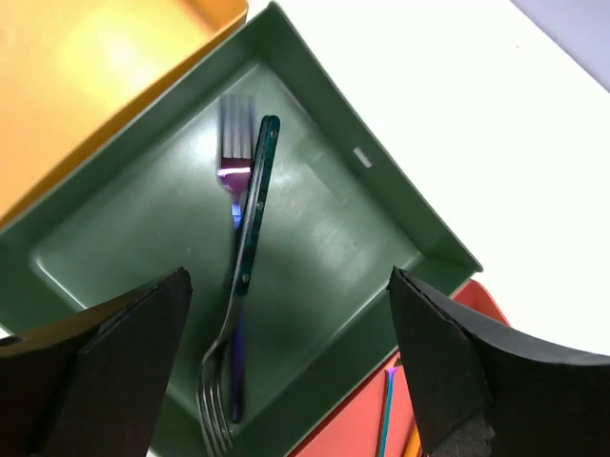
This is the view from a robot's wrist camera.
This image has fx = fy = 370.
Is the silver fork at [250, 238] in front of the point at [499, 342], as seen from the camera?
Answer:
No
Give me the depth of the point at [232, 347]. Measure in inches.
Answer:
It's roughly 9.7 in from the lens.
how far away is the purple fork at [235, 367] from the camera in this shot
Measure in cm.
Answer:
That's 24.7 cm.
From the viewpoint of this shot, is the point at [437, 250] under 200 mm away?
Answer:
No
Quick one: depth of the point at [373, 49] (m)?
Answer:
The depth is 0.251 m.
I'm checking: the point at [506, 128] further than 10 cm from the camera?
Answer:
Yes
